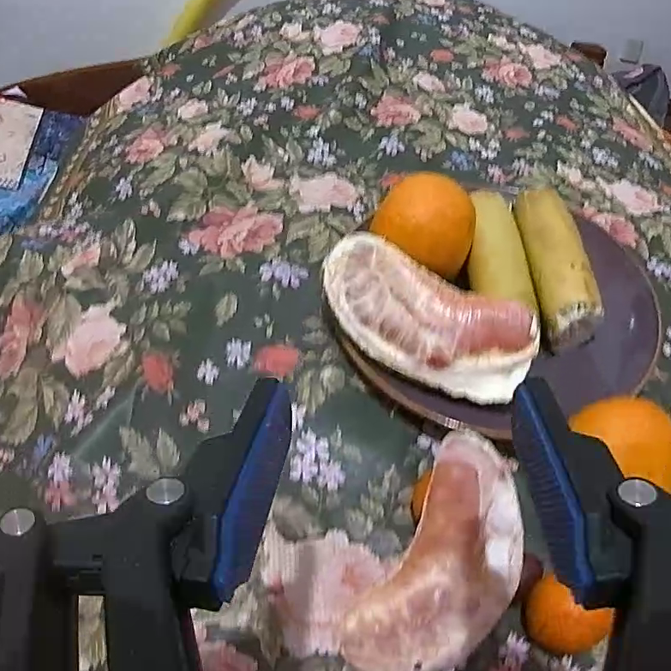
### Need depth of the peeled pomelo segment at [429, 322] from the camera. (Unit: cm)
It's about 25.0 cm away.

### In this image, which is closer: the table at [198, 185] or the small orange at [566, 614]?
It looks like the small orange is nearer.

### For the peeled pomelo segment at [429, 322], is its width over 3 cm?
yes

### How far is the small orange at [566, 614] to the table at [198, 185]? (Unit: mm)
Somewhere around 336 mm.

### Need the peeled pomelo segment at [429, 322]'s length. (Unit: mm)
My estimate is 113 mm.

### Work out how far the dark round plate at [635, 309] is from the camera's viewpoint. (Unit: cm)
29.7 cm, roughly.

